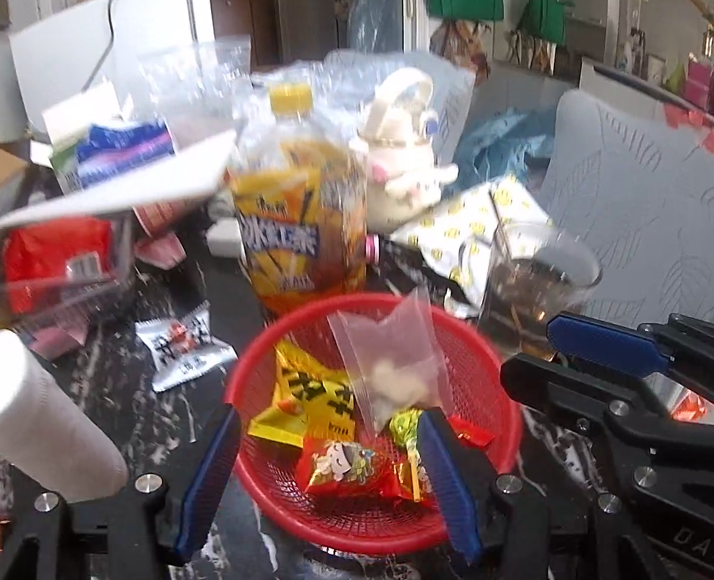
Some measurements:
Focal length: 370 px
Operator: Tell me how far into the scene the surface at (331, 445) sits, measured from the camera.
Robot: About 0.197 meters from the camera.
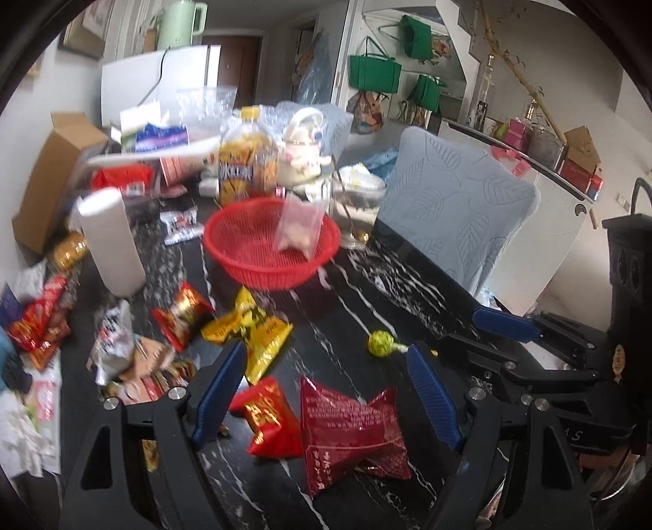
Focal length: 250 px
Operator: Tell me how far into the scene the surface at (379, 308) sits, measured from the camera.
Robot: About 0.320 meters from the camera.
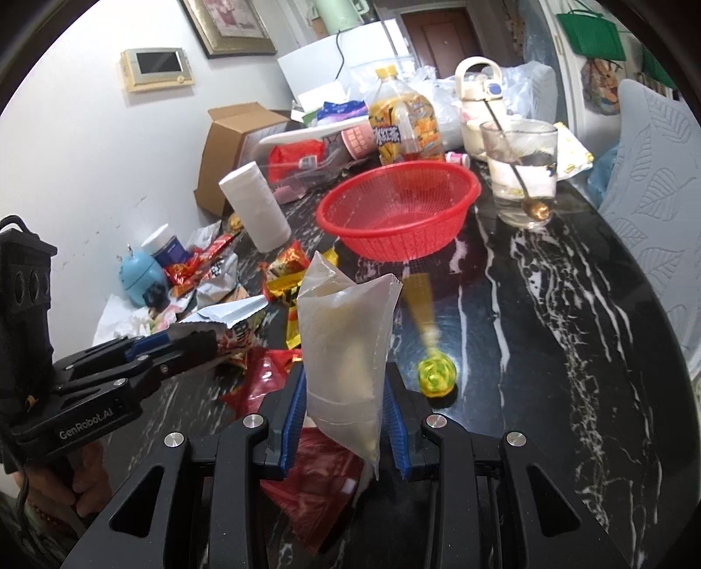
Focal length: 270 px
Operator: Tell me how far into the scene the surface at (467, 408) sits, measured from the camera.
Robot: About 0.148 meters from the camera.
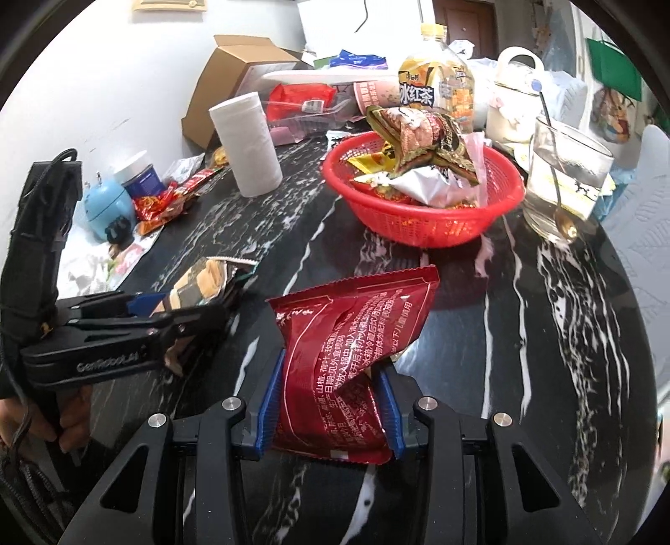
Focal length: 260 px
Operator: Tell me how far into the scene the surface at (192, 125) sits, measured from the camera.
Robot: About 0.430 meters from the camera.
